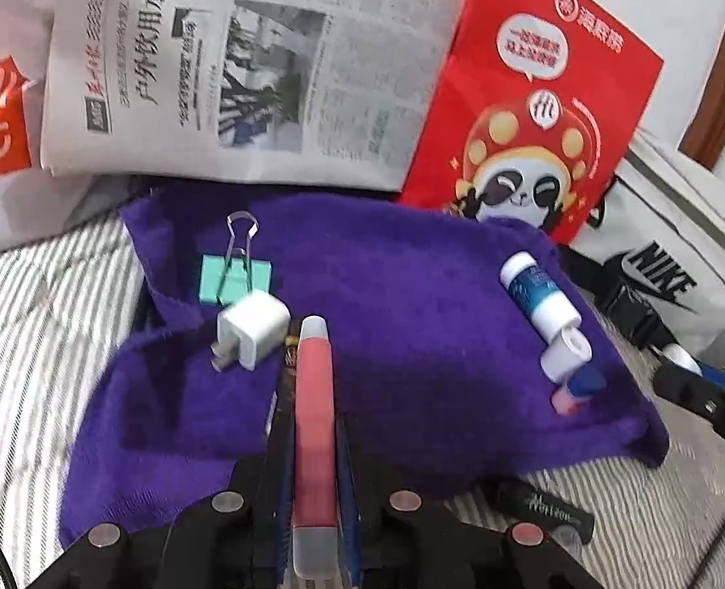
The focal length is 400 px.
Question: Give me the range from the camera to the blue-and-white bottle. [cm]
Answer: 30 cm.

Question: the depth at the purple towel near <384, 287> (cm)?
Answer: 28 cm.

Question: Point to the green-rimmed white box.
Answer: Green-rimmed white box not found.

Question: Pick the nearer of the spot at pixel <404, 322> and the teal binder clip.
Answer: The teal binder clip.

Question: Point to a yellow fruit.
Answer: Not found.

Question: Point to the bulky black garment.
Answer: Not in this picture.

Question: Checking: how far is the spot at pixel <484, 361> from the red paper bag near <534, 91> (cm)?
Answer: 22 cm.

